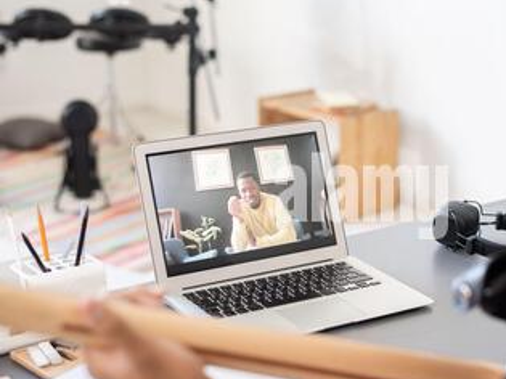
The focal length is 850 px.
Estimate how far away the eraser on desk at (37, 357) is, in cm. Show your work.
Edge pixels: (31, 346), (44, 367)
True span across the line of sight ≈ 3.2 cm
Span in pixels = √((44 - 31)² + (367 - 346)²) = 25 px
Depth = focal length · true span / span in pixels = 850 · 3.2 / 25 = 108.8 cm
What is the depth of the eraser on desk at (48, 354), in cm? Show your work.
Edge pixels: (42, 342), (59, 363)
True span across the line of sight ≈ 3.7 cm
Span in pixels = √((59 - 42)² + (363 - 342)²) = 27 px
Depth = focal length · true span / span in pixels = 850 · 3.7 / 27 = 116.5 cm
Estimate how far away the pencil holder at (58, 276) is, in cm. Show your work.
Edge pixels: (15, 280), (107, 277)
True span across the line of sight ≈ 13.6 cm
Span in pixels = √((107 - 15)² + (280 - 277)²) = 92 px
Depth = focal length · true span / span in pixels = 850 · 13.6 / 92 = 125.7 cm
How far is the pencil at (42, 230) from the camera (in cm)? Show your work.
Edge pixels: (37, 204), (47, 262)
True span across the line of sight ≈ 8.9 cm
Span in pixels = √((47 - 37)² + (262 - 204)²) = 59 px
Depth = focal length · true span / span in pixels = 850 · 8.9 / 59 = 128.2 cm
